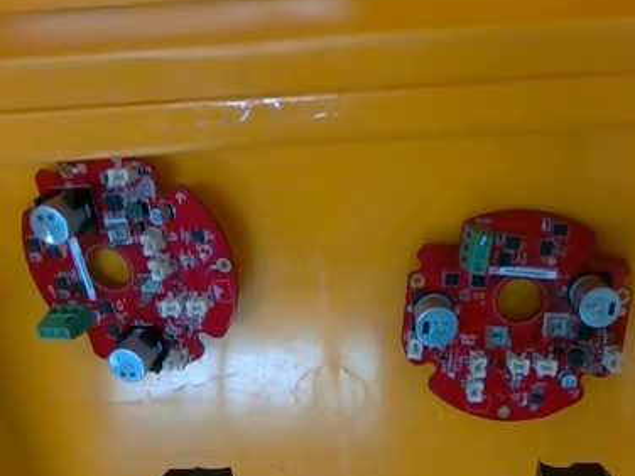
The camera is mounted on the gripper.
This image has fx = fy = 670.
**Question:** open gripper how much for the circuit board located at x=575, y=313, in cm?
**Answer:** It measures about 9.1cm.

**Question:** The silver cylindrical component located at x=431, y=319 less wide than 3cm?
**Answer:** Yes

